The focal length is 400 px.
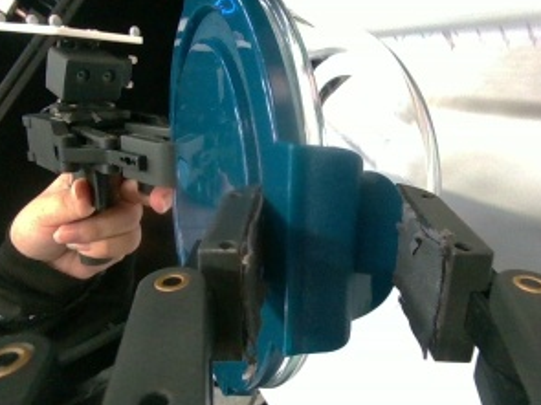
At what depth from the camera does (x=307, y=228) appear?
92mm

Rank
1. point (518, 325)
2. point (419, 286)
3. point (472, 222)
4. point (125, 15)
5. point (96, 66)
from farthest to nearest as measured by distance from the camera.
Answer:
point (125, 15) → point (472, 222) → point (96, 66) → point (419, 286) → point (518, 325)

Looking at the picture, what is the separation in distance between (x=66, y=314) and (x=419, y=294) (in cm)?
34.4

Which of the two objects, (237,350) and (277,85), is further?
(277,85)

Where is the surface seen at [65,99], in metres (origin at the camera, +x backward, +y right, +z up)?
(-0.260, -0.132, 0.066)

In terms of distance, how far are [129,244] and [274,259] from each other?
229 mm

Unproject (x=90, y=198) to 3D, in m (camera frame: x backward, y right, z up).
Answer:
(-0.262, -0.116, 0.002)

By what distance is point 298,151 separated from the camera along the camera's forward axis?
0.089m

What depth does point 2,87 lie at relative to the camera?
97.1 cm

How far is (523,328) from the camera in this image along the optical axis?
0.058 meters

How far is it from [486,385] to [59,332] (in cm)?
37.2

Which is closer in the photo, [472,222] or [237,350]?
[237,350]

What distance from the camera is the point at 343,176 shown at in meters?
0.092

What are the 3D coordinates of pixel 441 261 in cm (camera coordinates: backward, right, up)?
(-7.6, 3.3, -1.1)

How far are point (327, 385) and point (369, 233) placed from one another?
280 mm

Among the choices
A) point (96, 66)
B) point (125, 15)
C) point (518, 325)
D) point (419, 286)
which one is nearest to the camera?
point (518, 325)

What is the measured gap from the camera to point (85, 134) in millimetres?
233

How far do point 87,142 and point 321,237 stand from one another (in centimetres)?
18.7

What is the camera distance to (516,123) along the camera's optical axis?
0.311 m

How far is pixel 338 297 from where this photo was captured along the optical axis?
0.095m

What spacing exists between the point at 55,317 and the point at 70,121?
0.186m

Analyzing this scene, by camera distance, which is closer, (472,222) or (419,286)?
(419,286)

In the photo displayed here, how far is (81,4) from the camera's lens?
0.983 meters
